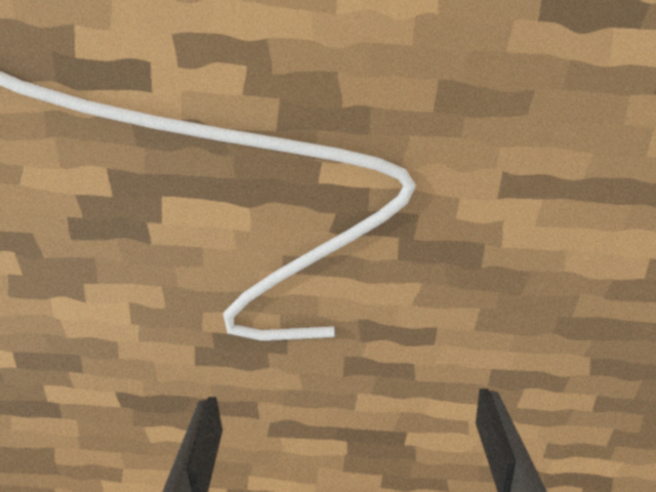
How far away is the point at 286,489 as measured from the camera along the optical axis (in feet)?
0.87

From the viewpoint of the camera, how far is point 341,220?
0.20 meters

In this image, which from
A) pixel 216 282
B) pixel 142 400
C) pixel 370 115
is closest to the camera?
pixel 370 115

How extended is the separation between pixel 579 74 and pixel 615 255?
0.07 metres

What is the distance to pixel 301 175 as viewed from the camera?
0.631 ft

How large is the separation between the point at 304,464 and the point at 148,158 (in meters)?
0.17

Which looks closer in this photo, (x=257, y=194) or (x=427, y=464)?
(x=257, y=194)

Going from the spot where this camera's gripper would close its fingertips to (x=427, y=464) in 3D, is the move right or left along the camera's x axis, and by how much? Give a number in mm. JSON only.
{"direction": "right", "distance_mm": 44}

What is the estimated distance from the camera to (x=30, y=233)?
0.21 m

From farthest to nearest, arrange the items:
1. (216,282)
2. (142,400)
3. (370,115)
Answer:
(142,400), (216,282), (370,115)

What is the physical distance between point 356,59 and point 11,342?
0.637 ft

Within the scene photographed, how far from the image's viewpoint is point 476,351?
223 millimetres

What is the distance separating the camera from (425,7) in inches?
6.55

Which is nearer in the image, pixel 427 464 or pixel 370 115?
pixel 370 115

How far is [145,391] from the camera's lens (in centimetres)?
24.0

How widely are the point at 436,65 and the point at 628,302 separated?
12.7 cm

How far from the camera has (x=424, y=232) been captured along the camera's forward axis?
200 mm

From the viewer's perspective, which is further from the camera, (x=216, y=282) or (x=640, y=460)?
(x=640, y=460)

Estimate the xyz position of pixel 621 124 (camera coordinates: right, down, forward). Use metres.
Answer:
(0.103, -0.043, 0.180)

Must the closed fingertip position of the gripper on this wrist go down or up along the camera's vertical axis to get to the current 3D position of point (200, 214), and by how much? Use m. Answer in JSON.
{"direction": "up", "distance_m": 0.056}

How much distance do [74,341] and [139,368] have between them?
31 mm

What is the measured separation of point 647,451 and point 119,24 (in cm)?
29.1

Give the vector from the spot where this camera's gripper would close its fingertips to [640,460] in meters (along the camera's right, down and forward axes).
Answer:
(0.145, 0.060, 0.111)

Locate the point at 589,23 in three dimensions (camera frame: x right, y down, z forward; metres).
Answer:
(0.085, -0.072, 0.167)

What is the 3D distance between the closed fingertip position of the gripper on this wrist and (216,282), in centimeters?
9.7

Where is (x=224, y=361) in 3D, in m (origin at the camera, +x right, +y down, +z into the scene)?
(-0.046, 0.052, 0.231)

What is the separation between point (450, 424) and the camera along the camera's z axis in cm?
24.2
